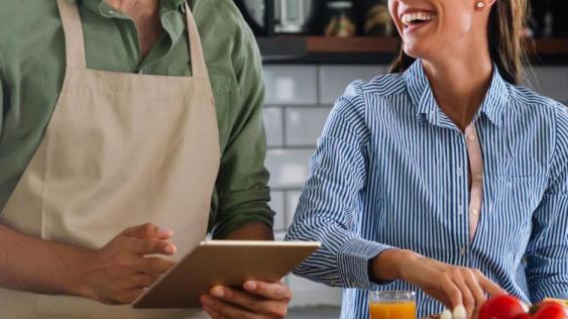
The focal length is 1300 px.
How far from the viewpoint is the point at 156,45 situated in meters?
2.38

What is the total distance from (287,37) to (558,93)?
53.8 inches

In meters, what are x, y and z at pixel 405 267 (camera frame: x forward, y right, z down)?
(2.21, 0.21, 0.18)

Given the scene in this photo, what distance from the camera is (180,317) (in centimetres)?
236

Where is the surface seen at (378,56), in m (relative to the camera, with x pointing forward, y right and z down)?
(4.16, 0.30, -0.33)

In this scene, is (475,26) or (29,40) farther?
(475,26)

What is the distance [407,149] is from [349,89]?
18 centimetres

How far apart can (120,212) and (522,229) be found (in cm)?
80

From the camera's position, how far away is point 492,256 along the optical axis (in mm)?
2504

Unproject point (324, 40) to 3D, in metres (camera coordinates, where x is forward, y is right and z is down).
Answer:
(4.04, 0.13, -0.37)

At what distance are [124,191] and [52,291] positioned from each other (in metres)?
0.23

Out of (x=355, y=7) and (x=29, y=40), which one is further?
(x=355, y=7)

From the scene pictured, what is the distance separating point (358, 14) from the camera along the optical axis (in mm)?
4357

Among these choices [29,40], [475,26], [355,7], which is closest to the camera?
[29,40]

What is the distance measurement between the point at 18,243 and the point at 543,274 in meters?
1.05

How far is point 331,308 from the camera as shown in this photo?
14.0 feet

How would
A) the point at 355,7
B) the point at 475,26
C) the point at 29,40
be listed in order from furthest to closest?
the point at 355,7
the point at 475,26
the point at 29,40

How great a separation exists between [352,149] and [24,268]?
0.71m

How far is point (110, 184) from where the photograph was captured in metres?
2.28

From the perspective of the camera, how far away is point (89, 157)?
2274 mm

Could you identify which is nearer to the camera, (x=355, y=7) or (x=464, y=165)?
(x=464, y=165)

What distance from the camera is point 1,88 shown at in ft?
7.29

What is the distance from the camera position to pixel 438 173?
253cm
